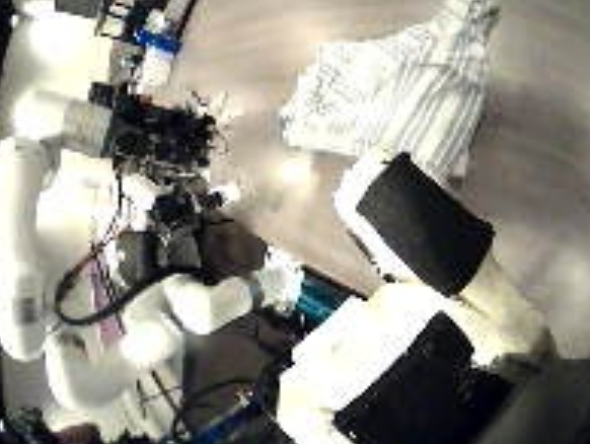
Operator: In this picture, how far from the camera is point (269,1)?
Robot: 0.497 m
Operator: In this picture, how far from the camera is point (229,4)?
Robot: 0.595 m
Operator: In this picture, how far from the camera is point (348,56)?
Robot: 0.356 m
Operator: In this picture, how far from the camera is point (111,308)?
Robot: 0.315 m
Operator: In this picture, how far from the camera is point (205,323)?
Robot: 0.417 m
